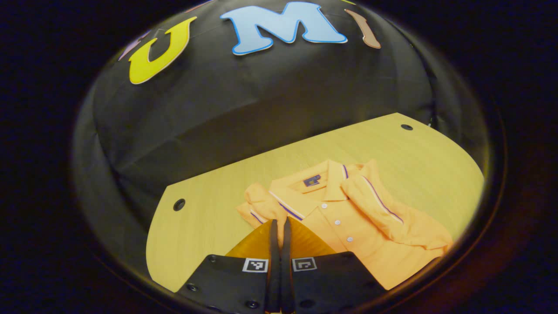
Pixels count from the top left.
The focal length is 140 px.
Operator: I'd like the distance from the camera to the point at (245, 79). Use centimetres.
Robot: 34.4 centimeters
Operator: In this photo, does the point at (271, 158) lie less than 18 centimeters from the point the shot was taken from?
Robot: no
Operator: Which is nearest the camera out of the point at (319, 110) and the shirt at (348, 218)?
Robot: the shirt at (348, 218)
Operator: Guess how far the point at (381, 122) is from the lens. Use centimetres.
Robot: 45.8 centimeters
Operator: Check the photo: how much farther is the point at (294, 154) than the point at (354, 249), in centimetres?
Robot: 28.4 centimeters
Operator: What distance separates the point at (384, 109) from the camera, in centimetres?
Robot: 48.8 centimeters
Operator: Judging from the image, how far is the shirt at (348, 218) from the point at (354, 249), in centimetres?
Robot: 6.9 centimeters
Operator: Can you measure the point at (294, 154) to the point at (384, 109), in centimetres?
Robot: 52.9 centimeters
